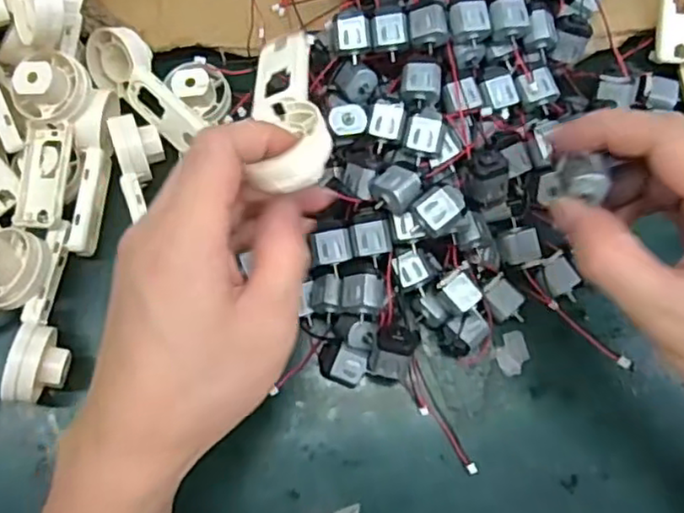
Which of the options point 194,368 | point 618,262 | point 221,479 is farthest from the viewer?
point 221,479

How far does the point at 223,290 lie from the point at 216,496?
14.4cm

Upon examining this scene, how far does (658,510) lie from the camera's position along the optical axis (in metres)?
0.34

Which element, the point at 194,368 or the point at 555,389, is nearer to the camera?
the point at 194,368

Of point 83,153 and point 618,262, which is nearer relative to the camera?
point 618,262

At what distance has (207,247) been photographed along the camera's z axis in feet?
0.77

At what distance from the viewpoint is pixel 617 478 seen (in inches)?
13.70

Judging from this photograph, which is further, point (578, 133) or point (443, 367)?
point (443, 367)

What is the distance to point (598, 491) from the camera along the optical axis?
0.35m

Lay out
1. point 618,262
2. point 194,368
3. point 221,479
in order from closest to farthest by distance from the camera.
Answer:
point 194,368 < point 618,262 < point 221,479

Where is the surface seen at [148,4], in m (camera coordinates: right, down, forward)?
(-0.122, -0.158, 0.396)

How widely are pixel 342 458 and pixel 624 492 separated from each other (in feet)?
0.46

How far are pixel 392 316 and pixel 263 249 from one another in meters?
0.10

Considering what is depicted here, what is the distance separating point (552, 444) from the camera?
351 mm

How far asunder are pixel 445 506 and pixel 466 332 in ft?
0.28

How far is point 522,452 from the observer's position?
0.35m

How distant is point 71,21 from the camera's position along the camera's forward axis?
359 mm

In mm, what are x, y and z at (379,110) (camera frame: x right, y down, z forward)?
(18, -72, 323)

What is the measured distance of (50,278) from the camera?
1.104 feet

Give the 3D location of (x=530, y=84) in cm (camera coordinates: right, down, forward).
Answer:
(9.6, -8.9, 34.1)

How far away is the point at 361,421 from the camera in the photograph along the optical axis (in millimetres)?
349

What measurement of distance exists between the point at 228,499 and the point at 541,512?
153mm

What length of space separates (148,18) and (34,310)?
189mm
